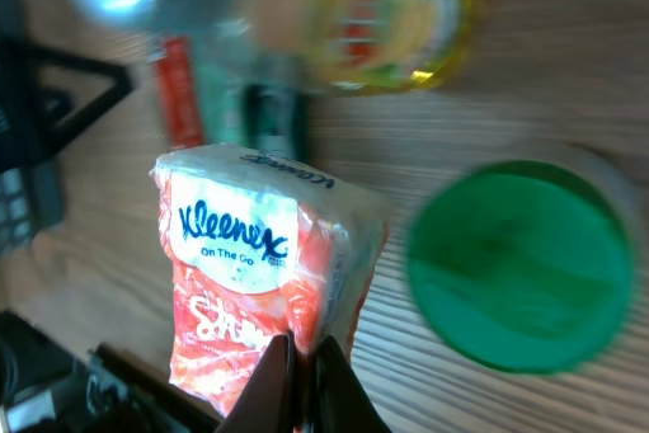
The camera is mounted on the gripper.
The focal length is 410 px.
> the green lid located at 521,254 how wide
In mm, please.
64 millimetres.
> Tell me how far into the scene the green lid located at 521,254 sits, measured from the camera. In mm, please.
120 millimetres.
